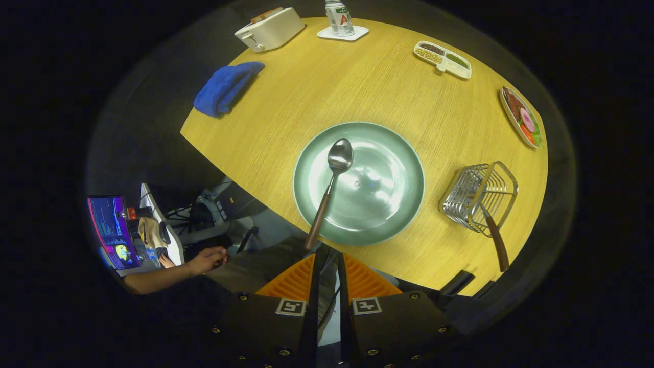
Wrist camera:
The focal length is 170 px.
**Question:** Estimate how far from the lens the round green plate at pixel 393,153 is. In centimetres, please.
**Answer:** 25.9 cm

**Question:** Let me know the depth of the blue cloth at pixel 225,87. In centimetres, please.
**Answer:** 25.0 cm

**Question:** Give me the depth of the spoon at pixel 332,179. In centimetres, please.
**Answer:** 27.4 cm

